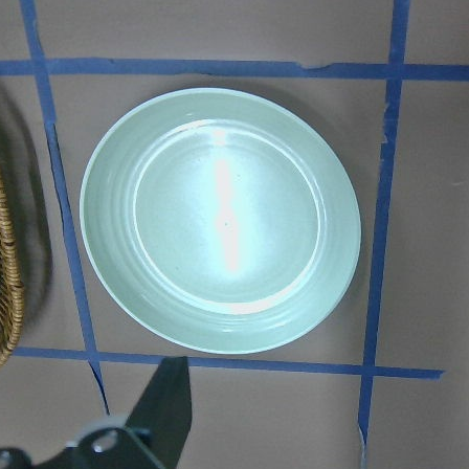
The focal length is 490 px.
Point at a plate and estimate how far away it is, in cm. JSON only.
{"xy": [221, 213], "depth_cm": 35.6}
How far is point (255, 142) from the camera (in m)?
0.331
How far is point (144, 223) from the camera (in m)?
0.362
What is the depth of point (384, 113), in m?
0.326
